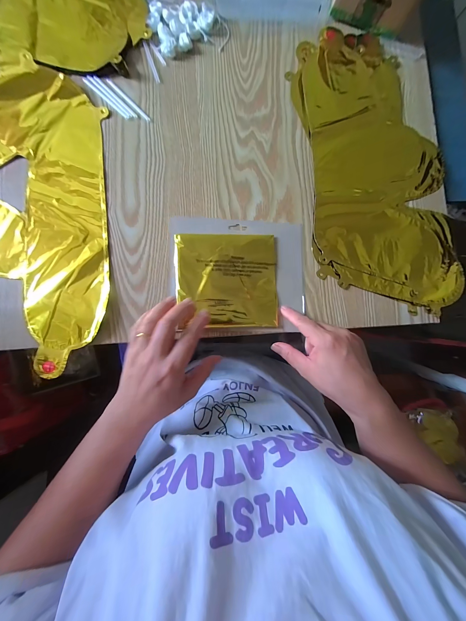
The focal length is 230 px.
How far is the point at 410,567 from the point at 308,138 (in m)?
0.490

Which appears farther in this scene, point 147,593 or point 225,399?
point 225,399

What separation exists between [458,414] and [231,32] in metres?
1.033

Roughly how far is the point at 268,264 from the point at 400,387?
79.2 cm

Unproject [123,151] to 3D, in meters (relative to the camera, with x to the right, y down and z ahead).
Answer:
(-0.160, -0.234, 0.331)

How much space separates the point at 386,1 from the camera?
35.2 cm

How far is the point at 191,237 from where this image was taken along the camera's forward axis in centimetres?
32.1

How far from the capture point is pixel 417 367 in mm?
732

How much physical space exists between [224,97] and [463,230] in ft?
2.604

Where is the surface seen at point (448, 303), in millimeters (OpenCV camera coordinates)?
(340, -11, 356)

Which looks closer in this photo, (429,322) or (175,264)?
(175,264)

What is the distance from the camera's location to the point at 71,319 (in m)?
0.298

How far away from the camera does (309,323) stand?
282mm

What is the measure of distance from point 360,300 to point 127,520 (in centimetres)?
37.5

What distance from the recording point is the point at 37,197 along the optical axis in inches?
12.13

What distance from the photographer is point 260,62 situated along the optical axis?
1.203 feet

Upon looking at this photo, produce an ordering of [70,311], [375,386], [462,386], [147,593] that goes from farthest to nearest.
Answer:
[462,386], [70,311], [375,386], [147,593]

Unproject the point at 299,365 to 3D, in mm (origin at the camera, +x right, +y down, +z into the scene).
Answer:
(83, 69, 283)

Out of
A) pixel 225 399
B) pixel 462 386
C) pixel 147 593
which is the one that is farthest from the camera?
pixel 462 386

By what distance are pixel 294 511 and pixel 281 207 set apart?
1.176 ft

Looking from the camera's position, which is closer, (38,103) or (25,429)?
(38,103)

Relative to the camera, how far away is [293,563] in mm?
148

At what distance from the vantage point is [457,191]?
1.426 ft
